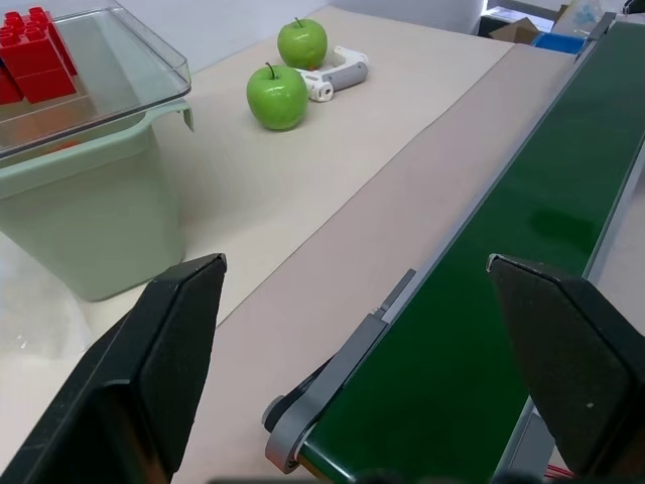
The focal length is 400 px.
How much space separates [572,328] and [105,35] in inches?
17.02

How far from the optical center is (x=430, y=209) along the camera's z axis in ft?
1.304

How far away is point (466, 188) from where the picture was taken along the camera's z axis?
16.34 inches

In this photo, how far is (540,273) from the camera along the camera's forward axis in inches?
3.19

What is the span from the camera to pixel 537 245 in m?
0.270

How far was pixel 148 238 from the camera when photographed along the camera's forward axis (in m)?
0.323

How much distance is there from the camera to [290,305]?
13.10 inches

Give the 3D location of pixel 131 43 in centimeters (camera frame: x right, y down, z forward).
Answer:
(-16.4, -17.3, 34.0)

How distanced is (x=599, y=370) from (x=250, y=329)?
27.9 cm

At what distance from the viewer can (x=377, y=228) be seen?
38.5cm

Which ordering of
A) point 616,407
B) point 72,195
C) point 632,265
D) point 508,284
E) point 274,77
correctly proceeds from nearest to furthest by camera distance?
point 616,407, point 508,284, point 72,195, point 632,265, point 274,77

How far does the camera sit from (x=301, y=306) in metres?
0.331

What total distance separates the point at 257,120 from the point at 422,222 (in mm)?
273

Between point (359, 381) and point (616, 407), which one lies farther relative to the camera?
point (359, 381)

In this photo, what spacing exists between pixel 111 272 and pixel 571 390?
13.38 inches

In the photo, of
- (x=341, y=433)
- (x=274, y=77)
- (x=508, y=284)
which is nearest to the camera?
(x=508, y=284)

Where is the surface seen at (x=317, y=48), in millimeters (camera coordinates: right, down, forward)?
(-6, -291, 593)

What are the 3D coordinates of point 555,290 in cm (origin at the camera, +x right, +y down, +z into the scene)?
(4.4, 0.9, 7.5)

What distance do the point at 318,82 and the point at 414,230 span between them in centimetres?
27.6

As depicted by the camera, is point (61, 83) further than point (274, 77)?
No

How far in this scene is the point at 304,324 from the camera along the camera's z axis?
12.54 inches

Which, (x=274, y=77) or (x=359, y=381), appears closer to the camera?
(x=359, y=381)

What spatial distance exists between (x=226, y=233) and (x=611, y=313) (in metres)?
0.357
